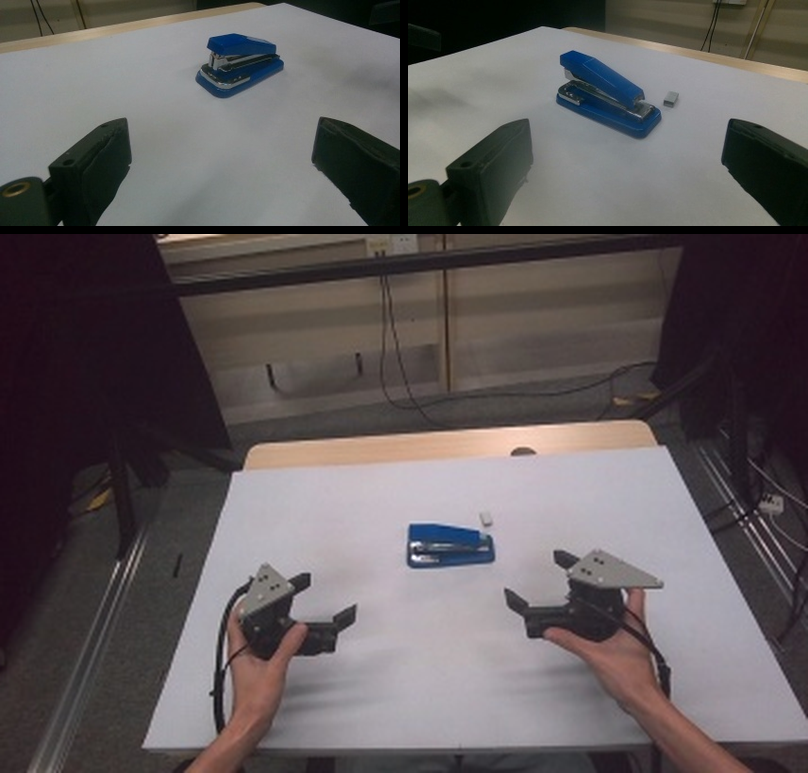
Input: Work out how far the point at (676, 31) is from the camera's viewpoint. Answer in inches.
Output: 53.9in
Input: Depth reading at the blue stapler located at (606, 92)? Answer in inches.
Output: 8.8in
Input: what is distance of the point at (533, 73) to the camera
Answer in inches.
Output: 13.6in
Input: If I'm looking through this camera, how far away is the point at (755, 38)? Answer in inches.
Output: 46.6in
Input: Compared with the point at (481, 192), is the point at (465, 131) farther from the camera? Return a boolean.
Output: True
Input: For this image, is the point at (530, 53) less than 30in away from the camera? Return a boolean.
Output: True
